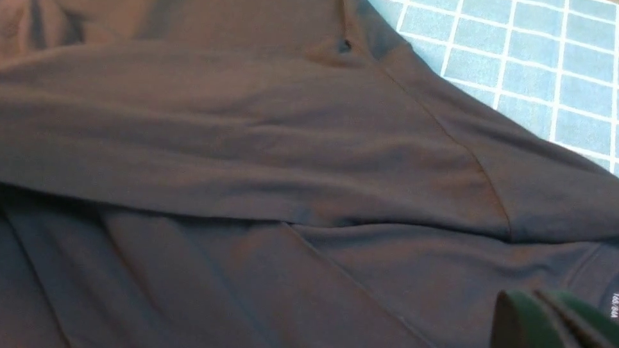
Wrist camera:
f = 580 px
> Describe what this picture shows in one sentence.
A dark, brownish-grey garment with visible seams lies spread over a light blue surface with a white grid, with a blurry green and dark shape in the bottom right corner.
> How far off is the shirt at (x=223, y=209) from whoever took this picture?
The camera is 41.8 cm from the shirt at (x=223, y=209).
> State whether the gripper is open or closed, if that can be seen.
Can't tell from this view
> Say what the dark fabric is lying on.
The dark fabric is lying on a light blue surface with a white grid pattern.
